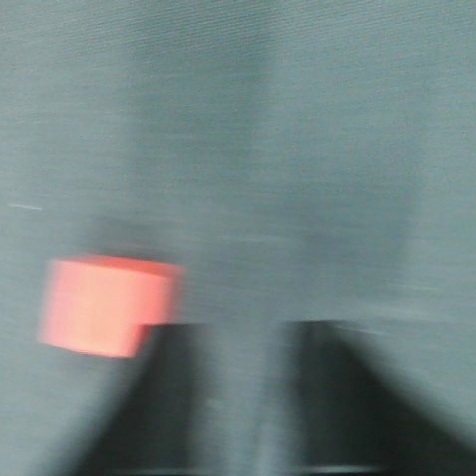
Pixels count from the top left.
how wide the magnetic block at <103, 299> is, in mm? 41 mm
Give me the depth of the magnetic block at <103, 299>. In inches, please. 7.5 in
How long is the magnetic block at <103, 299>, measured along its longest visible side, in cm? 5.8 cm
